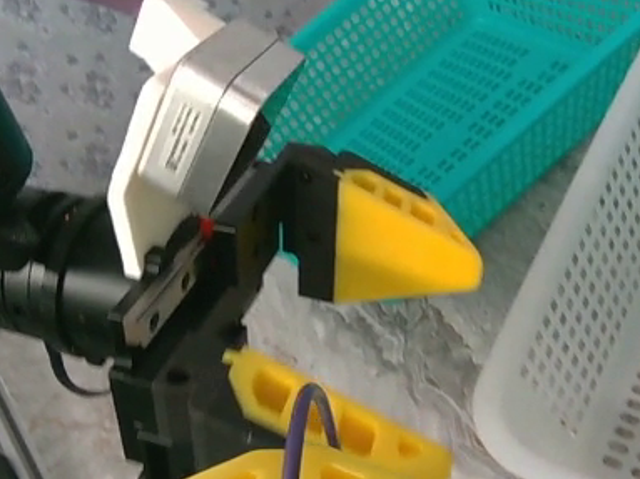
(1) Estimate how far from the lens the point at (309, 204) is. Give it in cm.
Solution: 25.2 centimeters
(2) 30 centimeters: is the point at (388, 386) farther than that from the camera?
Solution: yes
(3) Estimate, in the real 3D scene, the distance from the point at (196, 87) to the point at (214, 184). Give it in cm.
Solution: 2.7 centimeters
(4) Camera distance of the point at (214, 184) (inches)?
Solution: 6.8 inches
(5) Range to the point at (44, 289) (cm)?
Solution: 20.9 centimeters
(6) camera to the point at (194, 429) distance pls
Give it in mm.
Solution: 154 millimeters
